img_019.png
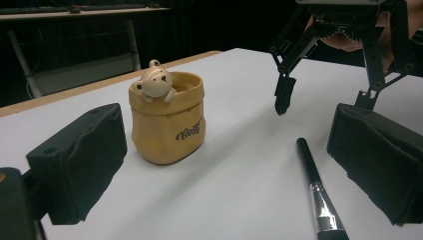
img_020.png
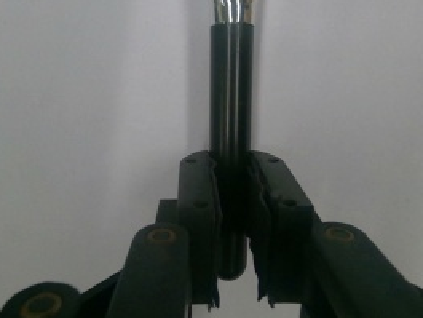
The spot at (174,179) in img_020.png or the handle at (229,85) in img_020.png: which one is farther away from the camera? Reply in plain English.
For the spot at (174,179) in img_020.png versus the handle at (229,85) in img_020.png, the deeper object is the spot at (174,179) in img_020.png.
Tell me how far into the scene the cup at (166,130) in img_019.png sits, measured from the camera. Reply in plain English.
In camera coordinates, the cup at (166,130) in img_019.png has a depth of 211 millimeters.
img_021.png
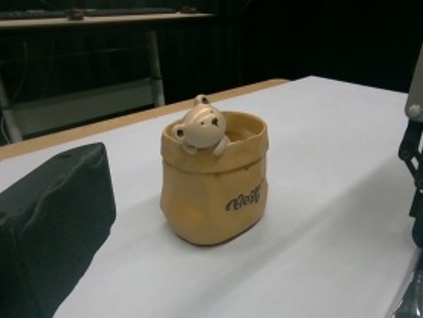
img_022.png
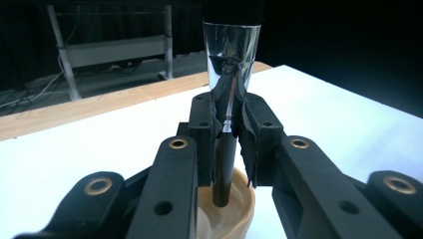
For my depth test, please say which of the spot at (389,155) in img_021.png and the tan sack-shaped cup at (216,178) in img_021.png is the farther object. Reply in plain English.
Between the spot at (389,155) in img_021.png and the tan sack-shaped cup at (216,178) in img_021.png, the more distant from the lens is the spot at (389,155) in img_021.png.
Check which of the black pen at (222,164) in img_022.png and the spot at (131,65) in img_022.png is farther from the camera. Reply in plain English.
Of the black pen at (222,164) in img_022.png and the spot at (131,65) in img_022.png, the one sitting further away is the spot at (131,65) in img_022.png.
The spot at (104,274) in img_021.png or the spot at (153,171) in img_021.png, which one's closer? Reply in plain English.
Between the spot at (153,171) in img_021.png and the spot at (104,274) in img_021.png, the one more in the foreground is the spot at (104,274) in img_021.png.
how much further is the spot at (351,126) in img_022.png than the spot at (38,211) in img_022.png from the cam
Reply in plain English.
The distance from the camera to the spot at (351,126) in img_022.png exceeds that to the spot at (38,211) in img_022.png by 174 millimeters.
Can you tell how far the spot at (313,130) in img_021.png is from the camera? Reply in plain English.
The estimated depth of the spot at (313,130) in img_021.png from the camera is 440 millimeters.
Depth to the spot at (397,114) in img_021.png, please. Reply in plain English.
Judging by eye, the spot at (397,114) in img_021.png is 486 millimeters from the camera.
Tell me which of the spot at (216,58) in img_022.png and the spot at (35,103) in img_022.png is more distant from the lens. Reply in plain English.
Ranking the spot at (216,58) in img_022.png and the spot at (35,103) in img_022.png by depth, the farther comes out as the spot at (35,103) in img_022.png.
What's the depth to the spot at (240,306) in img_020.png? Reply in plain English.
The estimated depth of the spot at (240,306) in img_020.png from the camera is 123 millimeters.
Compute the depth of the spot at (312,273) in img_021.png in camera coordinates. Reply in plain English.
The z-distance from the camera to the spot at (312,273) in img_021.png is 214 millimeters.
